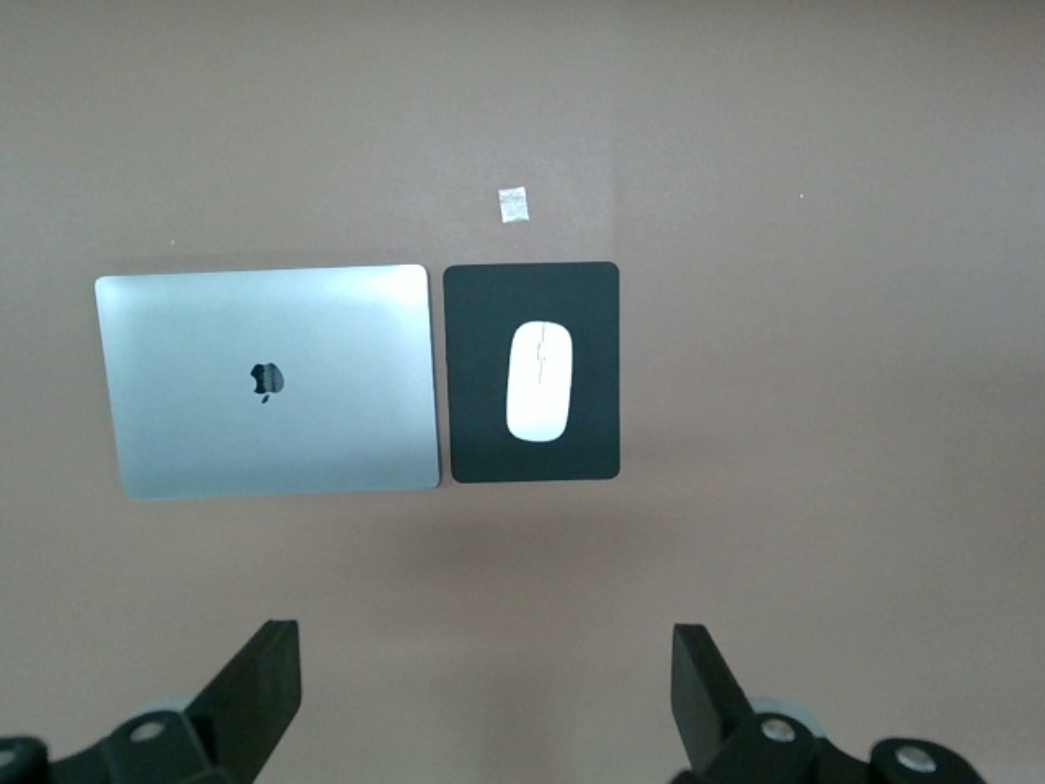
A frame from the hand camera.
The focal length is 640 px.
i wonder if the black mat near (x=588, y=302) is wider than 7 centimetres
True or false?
true

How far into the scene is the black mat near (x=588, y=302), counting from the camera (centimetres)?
58.7

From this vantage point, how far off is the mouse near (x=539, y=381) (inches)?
23.5

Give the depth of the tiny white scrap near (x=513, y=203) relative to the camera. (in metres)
0.572

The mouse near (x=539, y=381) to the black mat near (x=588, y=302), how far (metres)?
0.086

